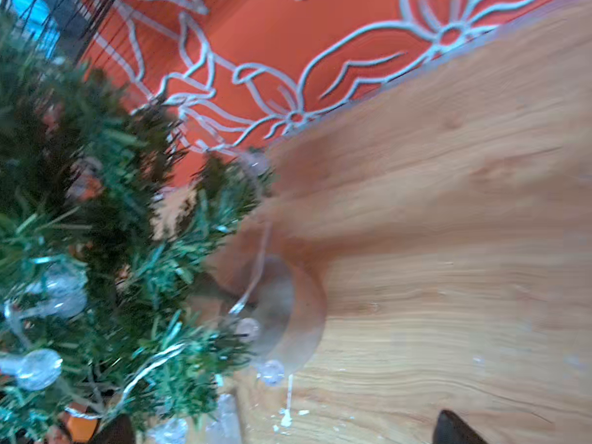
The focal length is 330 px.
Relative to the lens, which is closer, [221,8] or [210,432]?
[210,432]

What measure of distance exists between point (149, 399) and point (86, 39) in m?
0.342

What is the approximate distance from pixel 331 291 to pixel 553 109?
9.23 inches

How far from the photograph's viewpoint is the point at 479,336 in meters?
0.231

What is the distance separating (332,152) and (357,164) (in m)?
0.054

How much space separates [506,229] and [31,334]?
315 mm

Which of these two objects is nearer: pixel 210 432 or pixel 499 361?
pixel 499 361

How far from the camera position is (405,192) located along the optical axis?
1.092ft

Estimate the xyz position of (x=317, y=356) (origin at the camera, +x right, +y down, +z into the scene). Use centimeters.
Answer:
(2.0, 12.0, 30.9)

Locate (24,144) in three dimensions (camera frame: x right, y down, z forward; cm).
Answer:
(-14.7, -3.8, 17.6)

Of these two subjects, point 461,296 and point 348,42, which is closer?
point 461,296

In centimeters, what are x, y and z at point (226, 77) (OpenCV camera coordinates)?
(-10.7, -20.4, 51.3)

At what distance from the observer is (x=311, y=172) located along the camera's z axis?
448 mm

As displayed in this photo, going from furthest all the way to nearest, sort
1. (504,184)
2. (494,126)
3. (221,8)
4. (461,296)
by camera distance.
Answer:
1. (221,8)
2. (494,126)
3. (504,184)
4. (461,296)

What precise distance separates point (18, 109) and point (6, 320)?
10.5 cm

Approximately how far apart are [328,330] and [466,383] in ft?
0.411

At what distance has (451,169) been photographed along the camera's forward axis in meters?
0.311

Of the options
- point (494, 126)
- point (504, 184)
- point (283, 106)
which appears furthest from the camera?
point (283, 106)

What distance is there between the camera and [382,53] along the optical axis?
43.3 cm

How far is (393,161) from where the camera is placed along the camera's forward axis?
36.3 cm

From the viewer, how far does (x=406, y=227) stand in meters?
0.313

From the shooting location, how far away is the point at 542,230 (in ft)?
0.786

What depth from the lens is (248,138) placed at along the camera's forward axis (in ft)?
2.012
